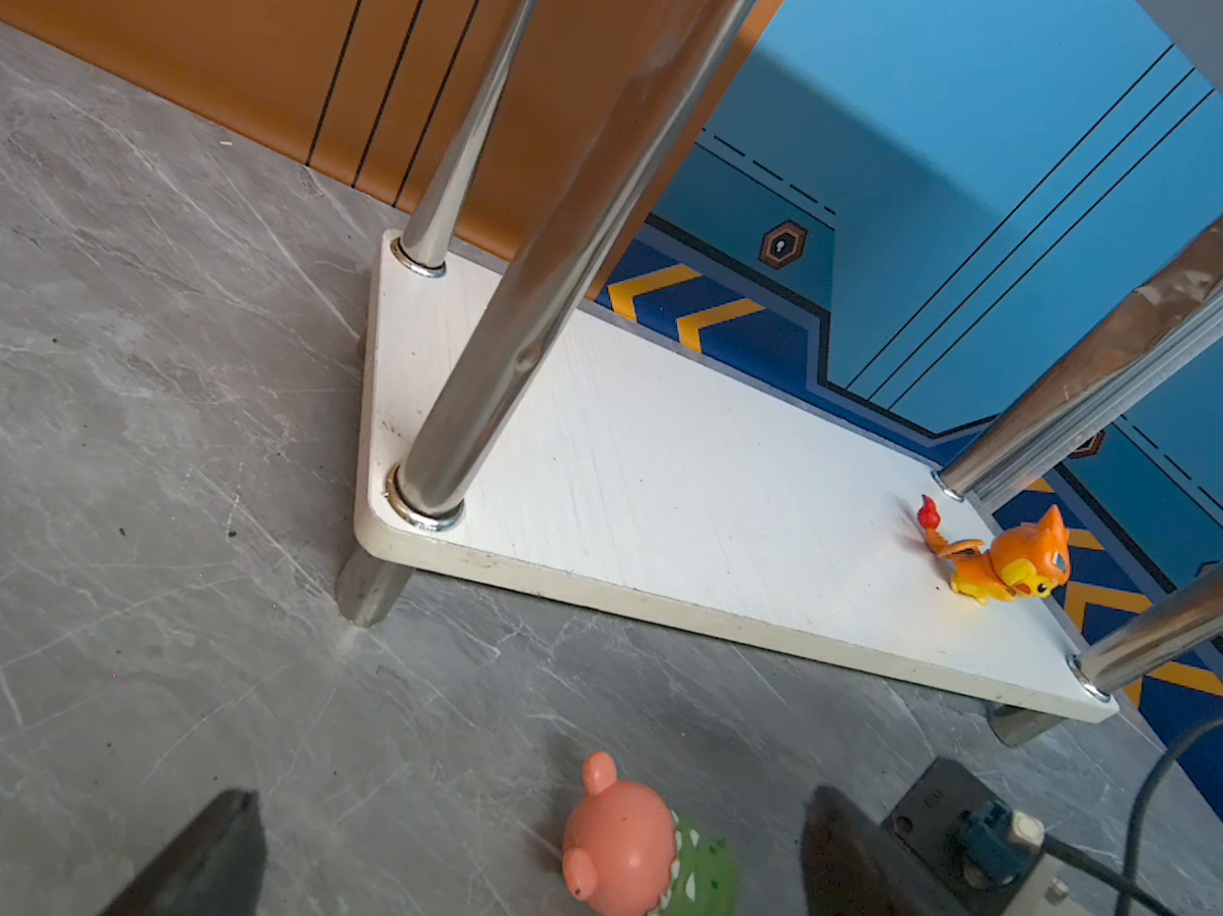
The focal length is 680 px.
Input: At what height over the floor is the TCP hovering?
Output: The drop is 148 mm.
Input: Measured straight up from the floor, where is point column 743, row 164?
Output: It's 147 mm up.
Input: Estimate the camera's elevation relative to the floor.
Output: It's 235 mm up.
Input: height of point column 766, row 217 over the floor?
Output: Its height is 121 mm.
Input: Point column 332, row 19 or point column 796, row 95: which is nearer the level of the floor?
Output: Point column 332, row 19 is lower.
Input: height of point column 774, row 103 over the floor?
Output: Its height is 195 mm.
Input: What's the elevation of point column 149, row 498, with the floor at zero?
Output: Its height is 0 mm.
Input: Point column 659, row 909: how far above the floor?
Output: It's 29 mm up.
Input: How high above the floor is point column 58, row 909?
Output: Its height is 0 mm.
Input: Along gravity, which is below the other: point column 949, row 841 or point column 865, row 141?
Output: It's point column 949, row 841.
